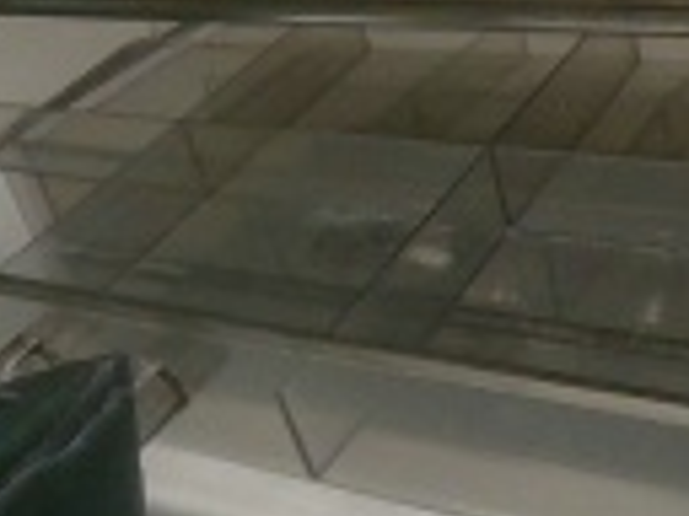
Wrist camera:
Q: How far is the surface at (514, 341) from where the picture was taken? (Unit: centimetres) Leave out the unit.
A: 24.3
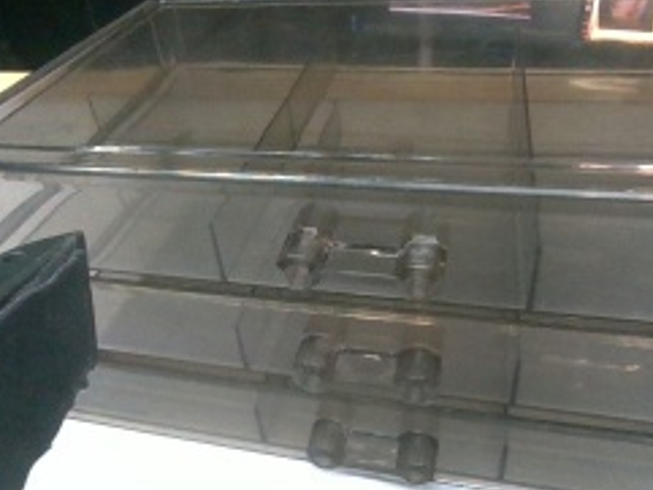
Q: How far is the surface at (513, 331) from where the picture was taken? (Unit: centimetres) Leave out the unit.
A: 13.2
